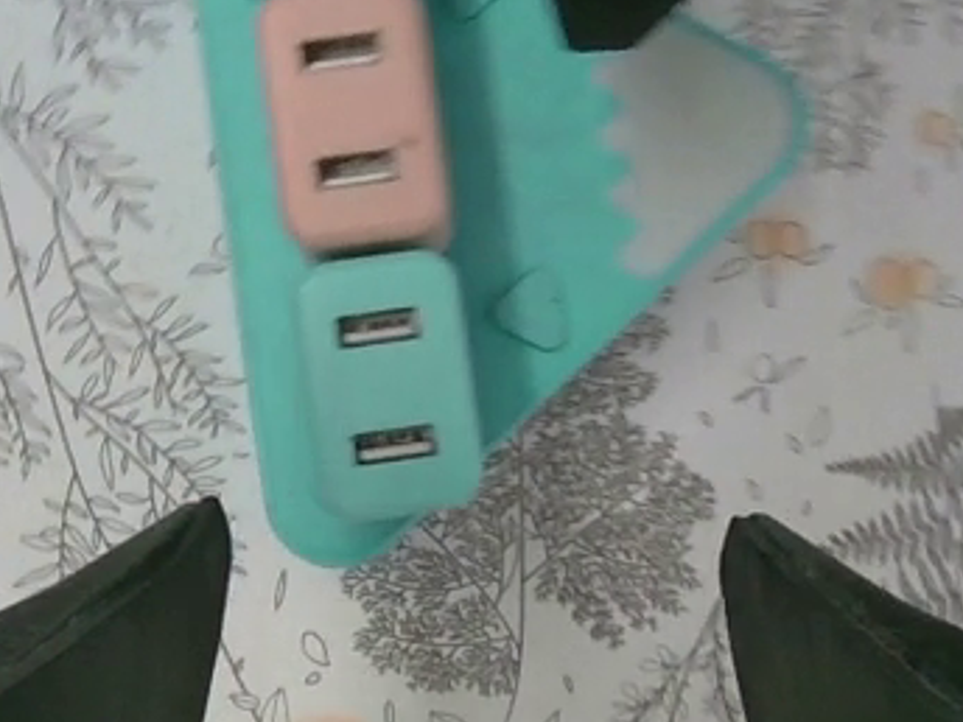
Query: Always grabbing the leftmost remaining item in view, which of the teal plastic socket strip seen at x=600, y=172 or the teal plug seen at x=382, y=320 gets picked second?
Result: The teal plastic socket strip
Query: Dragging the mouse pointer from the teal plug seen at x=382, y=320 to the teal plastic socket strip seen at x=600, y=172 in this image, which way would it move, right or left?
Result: Right
